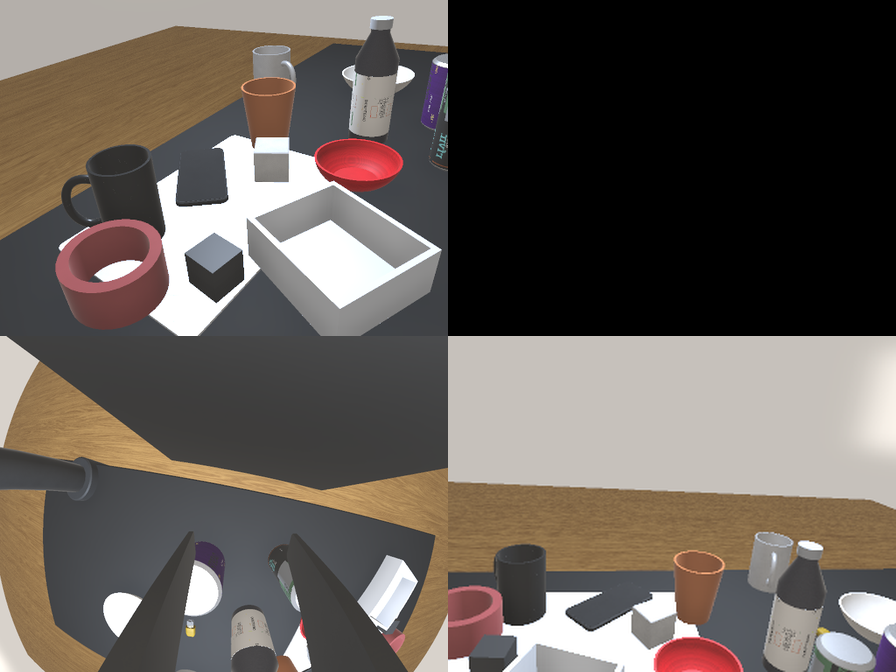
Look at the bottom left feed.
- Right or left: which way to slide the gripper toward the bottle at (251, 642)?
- Right.
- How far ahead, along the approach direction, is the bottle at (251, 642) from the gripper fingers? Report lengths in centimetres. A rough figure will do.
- About 1 centimetre.
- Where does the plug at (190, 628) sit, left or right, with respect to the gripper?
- Left.
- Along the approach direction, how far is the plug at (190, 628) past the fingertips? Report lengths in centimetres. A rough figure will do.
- About 7 centimetres.
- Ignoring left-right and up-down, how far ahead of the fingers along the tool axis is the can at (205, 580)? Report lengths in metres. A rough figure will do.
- About 0.04 metres.
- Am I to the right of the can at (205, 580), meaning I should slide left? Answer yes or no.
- Yes.
